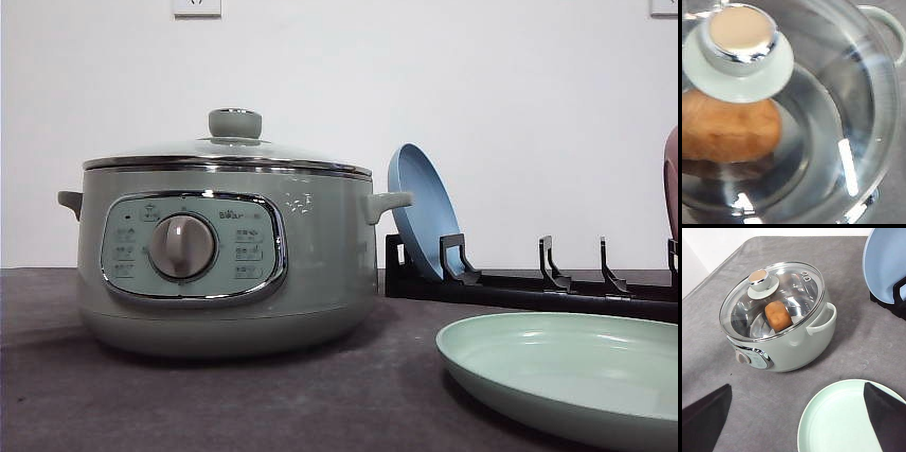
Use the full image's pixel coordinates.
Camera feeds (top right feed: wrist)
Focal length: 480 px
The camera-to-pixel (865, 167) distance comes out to 33.3 cm.
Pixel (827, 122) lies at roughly 45.5 cm from the camera.
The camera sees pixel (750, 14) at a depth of 30.3 cm.
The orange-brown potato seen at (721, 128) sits 37.1 cm from the camera.
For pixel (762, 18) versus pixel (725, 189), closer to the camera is pixel (762, 18).
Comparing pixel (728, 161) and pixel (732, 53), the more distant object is pixel (728, 161).
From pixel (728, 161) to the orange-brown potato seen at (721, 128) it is 3.5 cm.
